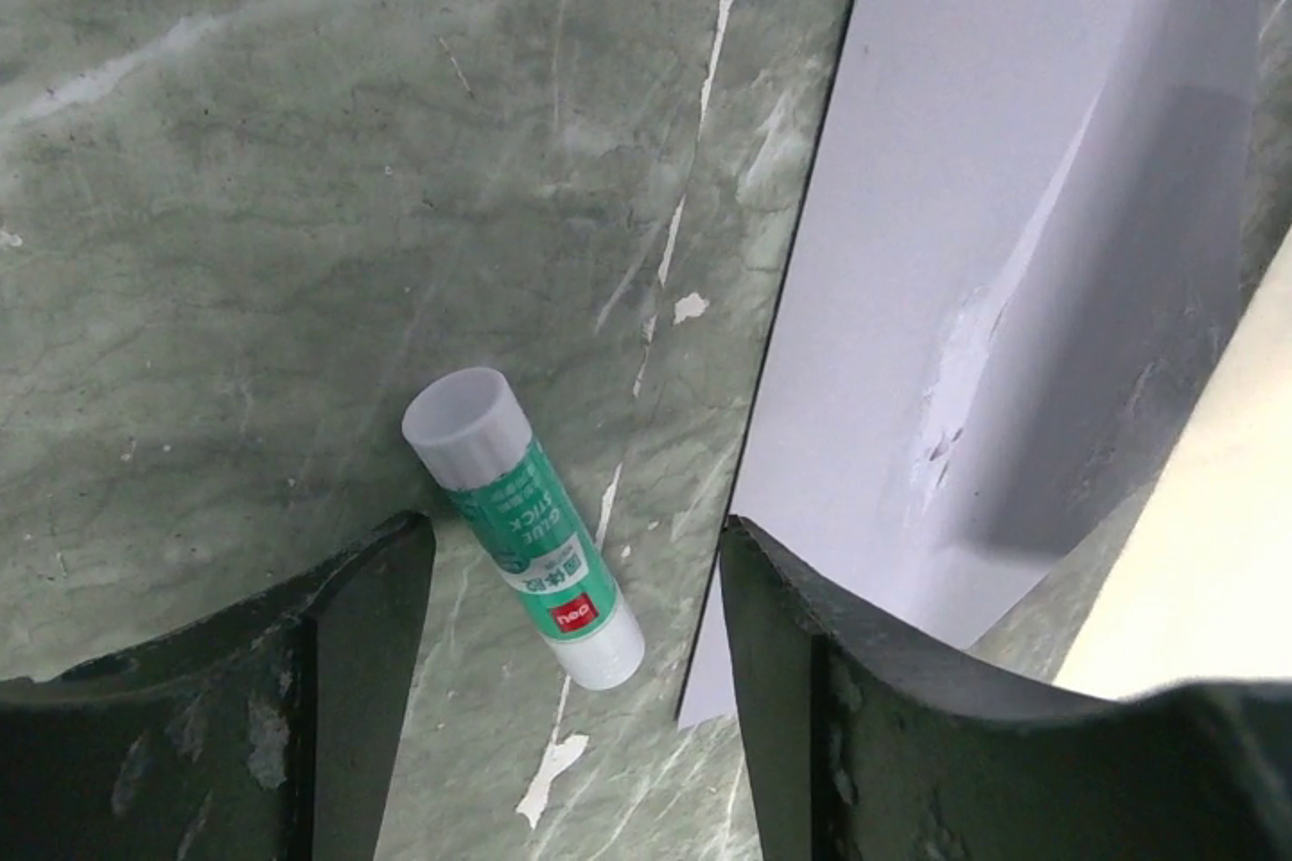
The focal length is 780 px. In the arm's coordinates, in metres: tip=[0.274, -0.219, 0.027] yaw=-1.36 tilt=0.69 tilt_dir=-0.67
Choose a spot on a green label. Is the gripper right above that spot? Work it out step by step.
Green label: at (519, 510)
Going straight down, the gripper lands at: (572, 525)
Offset right in the picture ≈ -0.011 m
Offset up in the picture ≈ 0.006 m
Picture right, in the arm's axes = (cos(yaw), sin(yaw)) = (cos(-1.36), sin(-1.36)) = (0.209, -0.978)
Picture up, in the arm's axes = (-sin(yaw), cos(yaw)) = (0.978, 0.209)
Move = offset right × picture right + offset up × picture up = -0.011 × (0.209, -0.978) + 0.006 × (0.978, 0.209) = (0.004, 0.012) m
Goal = tip + move = (0.274, -0.219) + (0.004, 0.012) = (0.278, -0.207) m
Distance to move = √(0.004² + 0.012²) = 0.013 m
Lined up (within 0.02 m)? 0.013 < 0.02, so yes
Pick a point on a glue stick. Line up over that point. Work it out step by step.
Glue stick: at (465, 429)
Going straight down, the gripper lands at: (572, 525)
Offset right in the picture ≈ -0.019 m
Offset up in the picture ≈ 0.023 m
Picture right, in the arm's axes = (cos(yaw), sin(yaw)) = (cos(-1.36), sin(-1.36)) = (0.209, -0.978)
Picture up, in the arm's axes = (-sin(yaw), cos(yaw)) = (0.978, 0.209)
Move = offset right × picture right + offset up × picture up = -0.019 × (0.209, -0.978) + 0.023 × (0.978, 0.209) = (0.019, 0.023) m
Goal = tip + move = (0.274, -0.219) + (0.019, 0.023) = (0.293, -0.196) m
Distance to move = √(0.019² + 0.023²) = 0.030 m
Lined up before the move (within 0.02 m)? 0.030 ≥ 0.02, so no
